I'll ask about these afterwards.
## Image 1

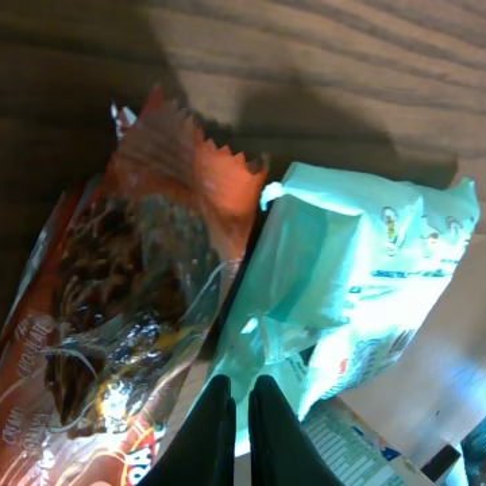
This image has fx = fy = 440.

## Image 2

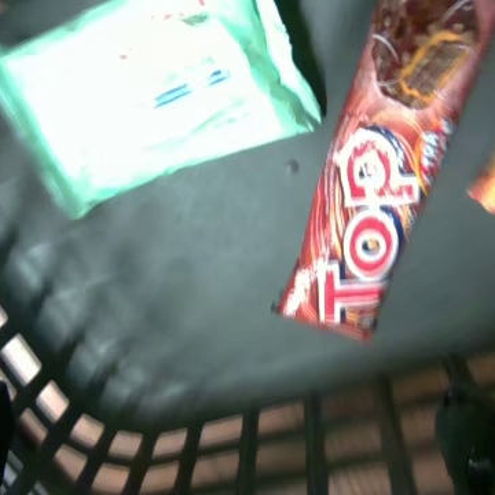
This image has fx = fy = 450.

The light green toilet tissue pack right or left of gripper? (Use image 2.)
left
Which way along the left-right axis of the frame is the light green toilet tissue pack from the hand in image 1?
right
